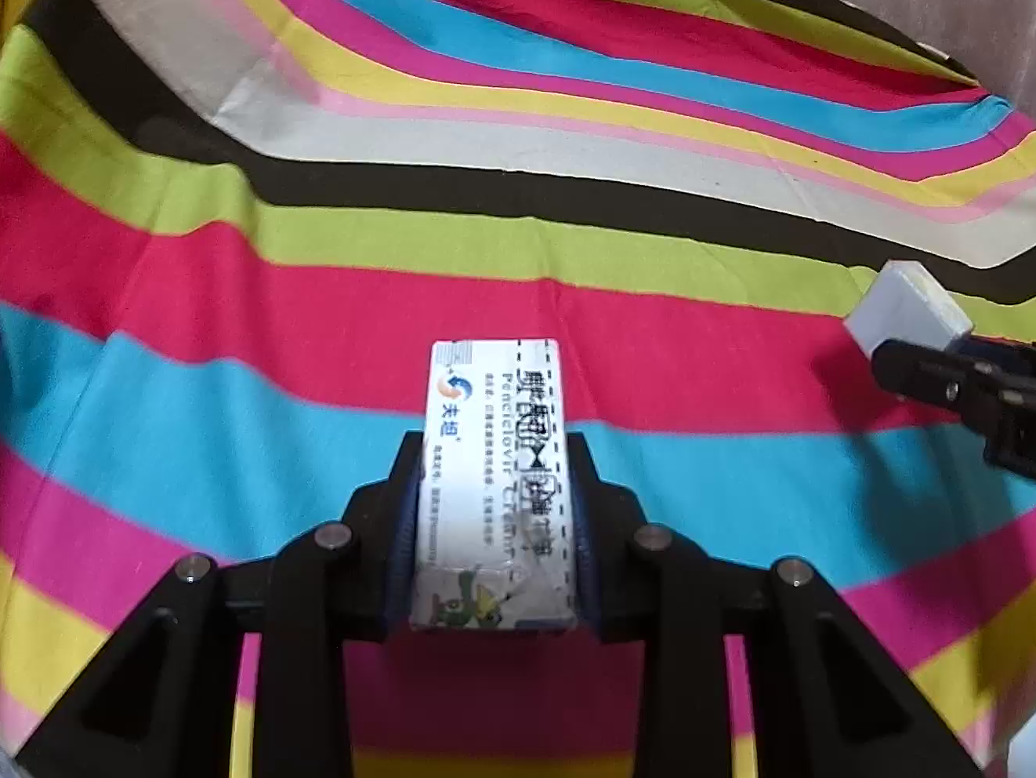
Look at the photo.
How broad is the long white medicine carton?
32 millimeters.
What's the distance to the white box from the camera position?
118 millimeters.
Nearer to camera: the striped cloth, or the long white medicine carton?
The long white medicine carton.
